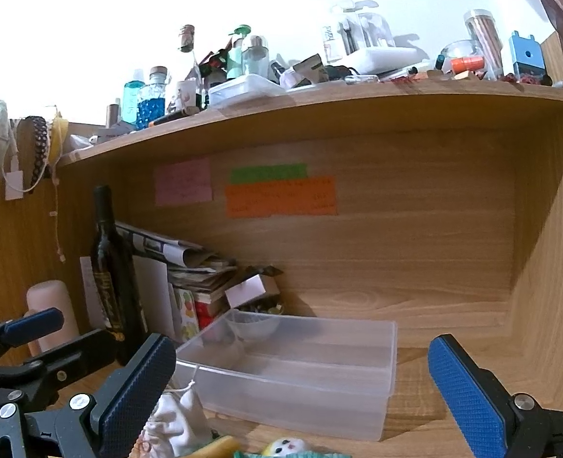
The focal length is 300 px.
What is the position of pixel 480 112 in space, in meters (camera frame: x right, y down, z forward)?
(0.236, -0.147, 0.285)

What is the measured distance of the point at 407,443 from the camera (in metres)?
0.230

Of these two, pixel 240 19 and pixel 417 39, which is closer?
pixel 417 39

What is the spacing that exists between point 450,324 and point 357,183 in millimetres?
300

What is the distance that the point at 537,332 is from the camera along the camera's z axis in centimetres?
29.1

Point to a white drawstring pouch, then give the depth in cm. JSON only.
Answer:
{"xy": [178, 421], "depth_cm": 23.7}

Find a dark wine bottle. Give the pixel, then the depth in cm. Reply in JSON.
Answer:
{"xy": [114, 271], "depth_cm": 40.4}

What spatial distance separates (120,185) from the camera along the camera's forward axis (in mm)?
612

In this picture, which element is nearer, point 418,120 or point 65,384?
point 65,384

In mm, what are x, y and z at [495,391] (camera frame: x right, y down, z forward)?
(60, 45, 59)

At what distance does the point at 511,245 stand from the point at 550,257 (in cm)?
13.3

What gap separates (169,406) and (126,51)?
808 mm

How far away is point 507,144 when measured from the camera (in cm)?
38.2

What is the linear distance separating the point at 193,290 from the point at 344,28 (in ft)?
1.653

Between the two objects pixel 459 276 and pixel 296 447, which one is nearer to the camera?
pixel 296 447

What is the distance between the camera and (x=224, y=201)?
565 mm

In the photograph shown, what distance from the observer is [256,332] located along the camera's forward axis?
0.450 metres

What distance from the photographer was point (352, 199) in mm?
490

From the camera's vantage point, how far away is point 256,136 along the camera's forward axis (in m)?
0.432

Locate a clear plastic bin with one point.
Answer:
(309, 370)
